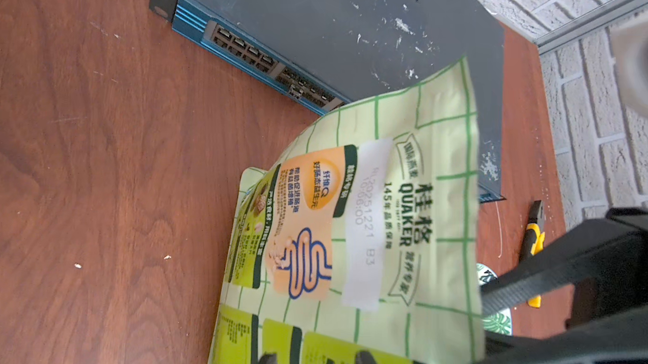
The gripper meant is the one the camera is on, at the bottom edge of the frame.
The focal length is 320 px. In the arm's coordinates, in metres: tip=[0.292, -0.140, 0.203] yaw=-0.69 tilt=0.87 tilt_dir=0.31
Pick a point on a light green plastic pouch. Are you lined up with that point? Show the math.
Light green plastic pouch: pixel (388, 236)
Going straight down, the gripper lands at: (190, 302)
Error right in the image ≈ 0.041 m
Error up in the image ≈ 0.037 m
Image right, in the arm's axes = (cos(yaw), sin(yaw)) = (cos(-0.69), sin(-0.69)) = (0.771, -0.637)
Image up, in the arm's axes = (-sin(yaw), cos(yaw)) = (0.637, 0.771)
Move = error right * image right + error up * image up = 0.041 * (0.771, -0.637) + 0.037 * (0.637, 0.771) = (0.055, 0.002) m
Goal = tip + move = (0.292, -0.140) + (0.055, 0.002) = (0.347, -0.138) m
Length of the move = sqrt(0.055^2 + 0.002^2) = 0.055 m
Lined up (within 0.02 m)? 0.055 >= 0.02, so no
